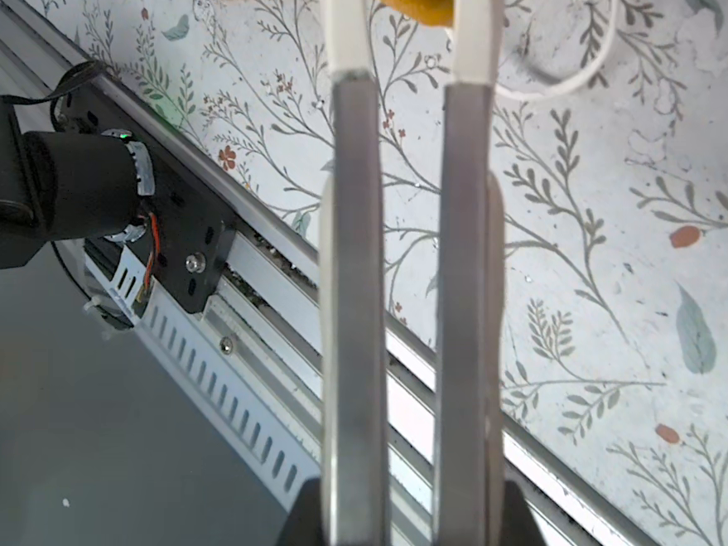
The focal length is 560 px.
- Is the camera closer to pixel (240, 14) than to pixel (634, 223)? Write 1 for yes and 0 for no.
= 0
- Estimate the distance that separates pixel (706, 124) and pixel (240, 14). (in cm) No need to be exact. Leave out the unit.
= 26
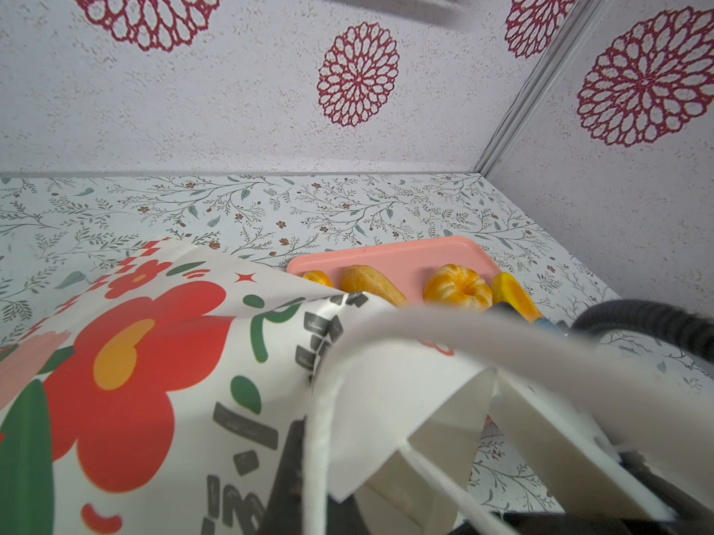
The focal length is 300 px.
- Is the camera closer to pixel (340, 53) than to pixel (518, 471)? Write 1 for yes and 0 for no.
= 0
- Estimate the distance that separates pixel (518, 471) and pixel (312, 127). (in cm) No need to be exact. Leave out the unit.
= 59
